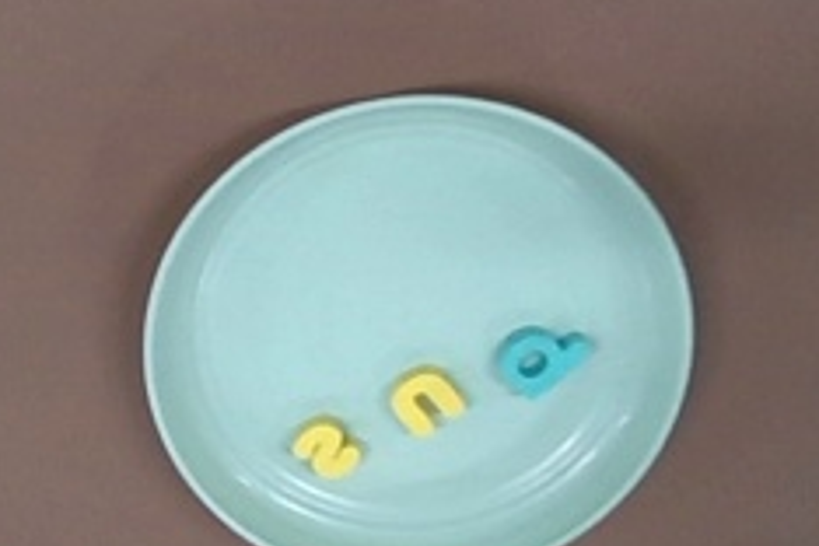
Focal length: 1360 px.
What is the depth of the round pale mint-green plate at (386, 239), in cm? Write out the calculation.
Actual size: about 19.6 cm
Edge pixels: (145, 341), (691, 341)
Apparent size = 691 - 145 = 546 px
Distance from the camera = focal length * actual size / apparent size = 1360 * 19.6 / 546 = 48.8 cm
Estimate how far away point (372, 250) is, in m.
0.496
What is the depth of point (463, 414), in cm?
52.2
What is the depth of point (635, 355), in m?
0.504
